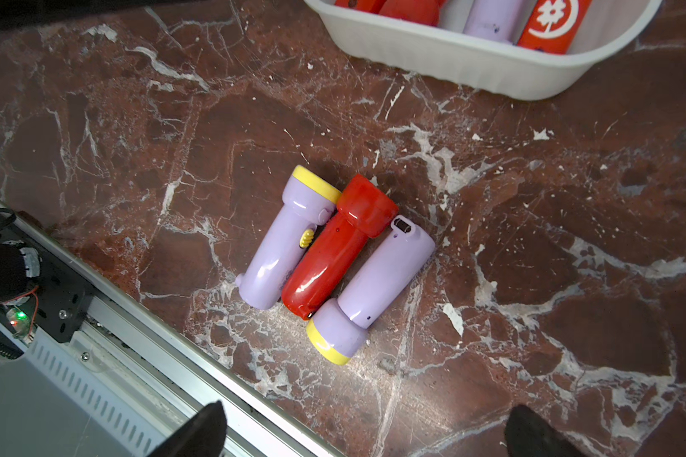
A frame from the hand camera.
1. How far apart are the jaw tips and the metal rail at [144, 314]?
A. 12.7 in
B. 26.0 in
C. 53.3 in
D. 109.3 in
A. 12.7 in
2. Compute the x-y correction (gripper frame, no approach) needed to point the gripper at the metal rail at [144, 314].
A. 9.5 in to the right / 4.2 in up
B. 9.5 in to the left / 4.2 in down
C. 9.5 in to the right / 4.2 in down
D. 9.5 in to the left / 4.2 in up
B. 9.5 in to the left / 4.2 in down
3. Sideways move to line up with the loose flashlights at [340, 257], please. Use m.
0.020 m to the left
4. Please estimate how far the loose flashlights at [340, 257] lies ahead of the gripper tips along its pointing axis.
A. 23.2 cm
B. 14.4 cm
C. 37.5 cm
B. 14.4 cm
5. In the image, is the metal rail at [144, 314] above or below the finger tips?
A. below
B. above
B. above
